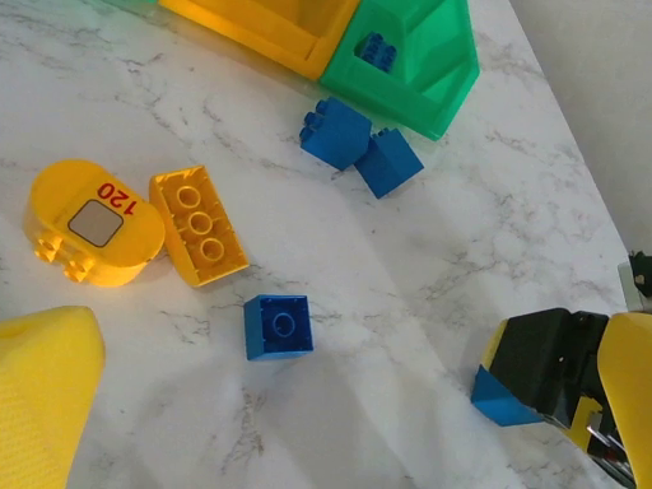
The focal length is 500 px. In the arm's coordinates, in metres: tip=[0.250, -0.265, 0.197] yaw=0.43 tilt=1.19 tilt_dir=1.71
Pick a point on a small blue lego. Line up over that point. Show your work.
Small blue lego: at (279, 326)
Going straight down, the gripper lands at: (108, 429)
Offset right in the picture ~ 0.072 m
Offset up in the picture ~ 0.057 m
Picture right, in the arm's axes = (cos(yaw), sin(yaw)) = (cos(0.43), sin(0.43)) = (0.909, 0.417)
Picture up, in the arm's axes = (-sin(yaw), cos(yaw)) = (-0.417, 0.909)
Move = offset right * picture right + offset up * picture up = 0.072 * (0.909, 0.417) + 0.057 * (-0.417, 0.909) = (0.042, 0.082) m
Goal = tip + move = (0.250, -0.265) + (0.042, 0.082) = (0.292, -0.183) m
Distance to move = sqrt(0.042**2 + 0.082**2) = 0.092 m
Already lined up (within 0.02 m)? 0.092 >= 0.02, so no
